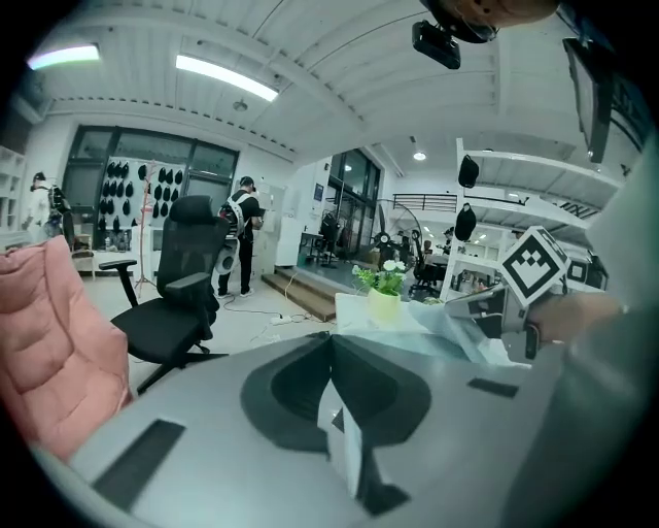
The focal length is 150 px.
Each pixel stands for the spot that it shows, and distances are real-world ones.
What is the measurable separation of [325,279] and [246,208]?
1.717 metres

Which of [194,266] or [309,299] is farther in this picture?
[309,299]

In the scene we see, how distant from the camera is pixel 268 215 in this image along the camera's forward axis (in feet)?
9.010

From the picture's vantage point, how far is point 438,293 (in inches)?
93.06

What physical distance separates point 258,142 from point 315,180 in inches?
67.86

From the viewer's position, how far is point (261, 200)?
2611 millimetres

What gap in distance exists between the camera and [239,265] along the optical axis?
99.63 inches

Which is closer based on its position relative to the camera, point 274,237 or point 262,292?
point 262,292

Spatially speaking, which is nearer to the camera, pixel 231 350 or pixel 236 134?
pixel 231 350

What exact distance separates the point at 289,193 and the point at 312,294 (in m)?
2.410

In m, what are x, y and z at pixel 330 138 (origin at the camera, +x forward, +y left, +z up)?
(2.495, -0.028, 2.297)

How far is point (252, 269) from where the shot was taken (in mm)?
2733

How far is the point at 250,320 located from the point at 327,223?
130.22 inches

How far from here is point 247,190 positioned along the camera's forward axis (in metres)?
1.822

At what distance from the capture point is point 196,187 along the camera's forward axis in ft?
7.355

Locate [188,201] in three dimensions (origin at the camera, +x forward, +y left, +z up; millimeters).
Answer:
(748, 878, 370)

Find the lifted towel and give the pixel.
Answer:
(453,328)

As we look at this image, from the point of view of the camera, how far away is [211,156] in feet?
7.501
